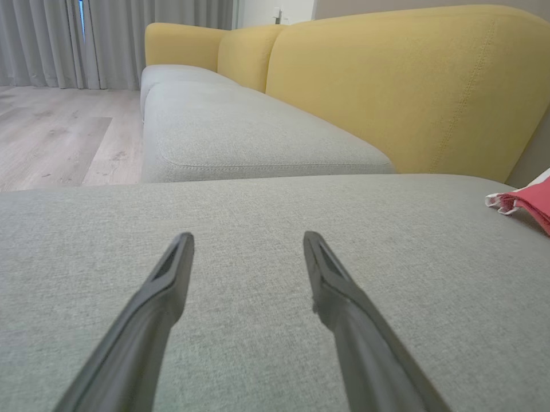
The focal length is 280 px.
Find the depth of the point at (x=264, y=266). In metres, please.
0.195 metres
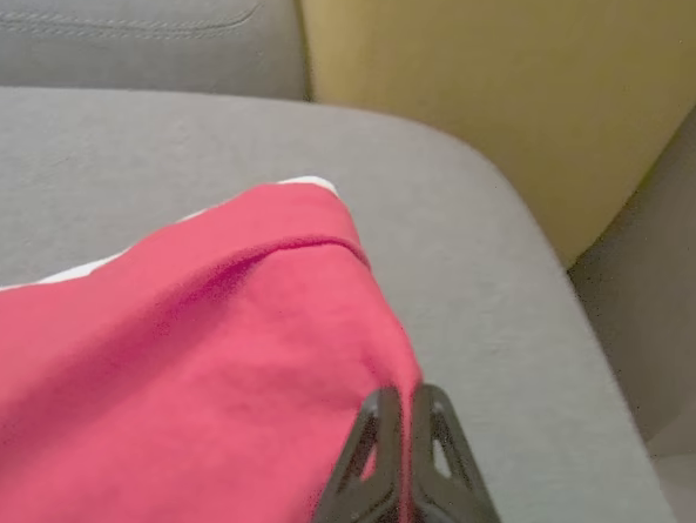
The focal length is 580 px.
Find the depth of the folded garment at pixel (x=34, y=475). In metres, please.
0.153 metres
